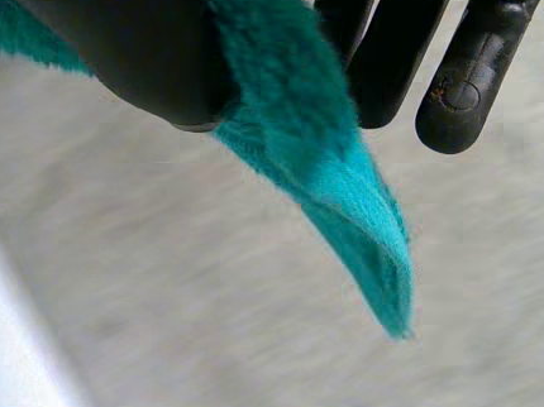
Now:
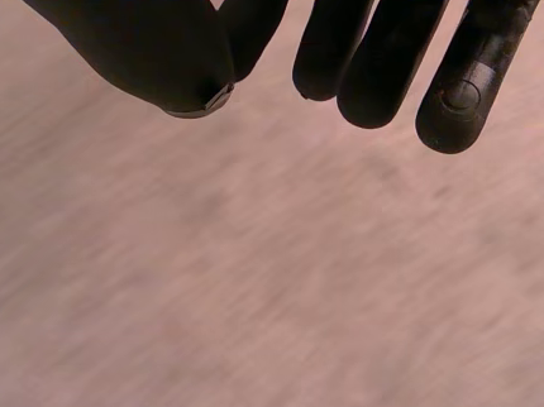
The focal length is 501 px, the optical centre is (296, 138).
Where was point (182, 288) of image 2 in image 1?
[261, 249]
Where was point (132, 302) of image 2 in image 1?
[215, 255]
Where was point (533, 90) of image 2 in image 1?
out of view
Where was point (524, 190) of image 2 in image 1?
out of view
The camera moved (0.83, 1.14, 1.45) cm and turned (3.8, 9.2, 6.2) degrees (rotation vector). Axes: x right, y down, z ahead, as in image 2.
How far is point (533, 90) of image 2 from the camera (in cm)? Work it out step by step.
Same point in image 1: out of view, so can't triangulate
Depth ≈ 60.8 cm
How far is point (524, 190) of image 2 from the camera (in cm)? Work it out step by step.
Same point in image 1: out of view, so can't triangulate
Depth ≈ 57.9 cm
